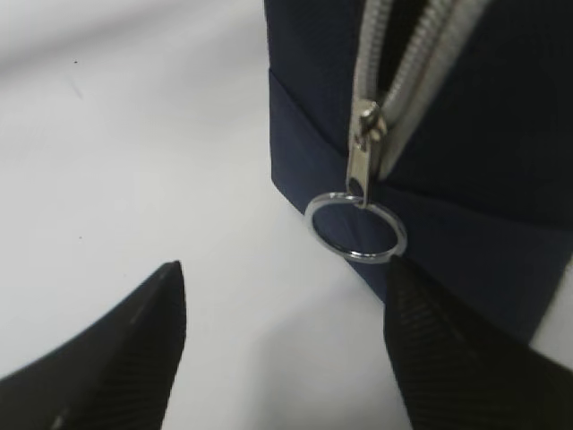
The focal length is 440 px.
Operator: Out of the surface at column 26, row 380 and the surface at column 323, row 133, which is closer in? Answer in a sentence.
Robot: Between the surface at column 26, row 380 and the surface at column 323, row 133, the lens is nearest to the surface at column 26, row 380.
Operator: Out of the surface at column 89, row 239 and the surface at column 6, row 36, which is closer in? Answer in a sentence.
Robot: Between the surface at column 89, row 239 and the surface at column 6, row 36, the lens is nearest to the surface at column 89, row 239.
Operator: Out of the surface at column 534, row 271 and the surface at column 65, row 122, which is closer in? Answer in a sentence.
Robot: Between the surface at column 534, row 271 and the surface at column 65, row 122, the lens is nearest to the surface at column 534, row 271.
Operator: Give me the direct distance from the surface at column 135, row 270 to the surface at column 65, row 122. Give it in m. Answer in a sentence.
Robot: The Euclidean distance from the surface at column 135, row 270 to the surface at column 65, row 122 measures 0.151 meters.
